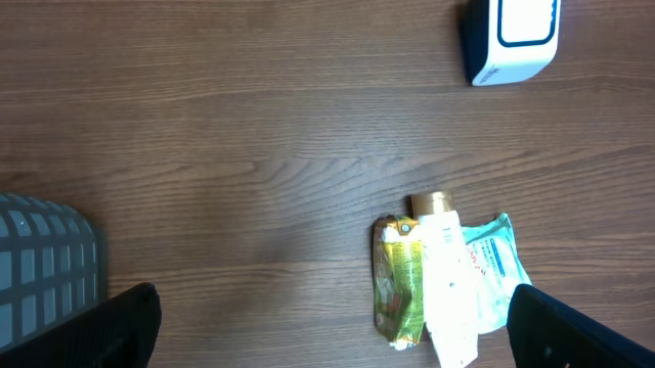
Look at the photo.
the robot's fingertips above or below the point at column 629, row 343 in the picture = above
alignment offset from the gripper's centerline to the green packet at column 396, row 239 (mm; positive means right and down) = 74, 140
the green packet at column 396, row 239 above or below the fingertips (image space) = above
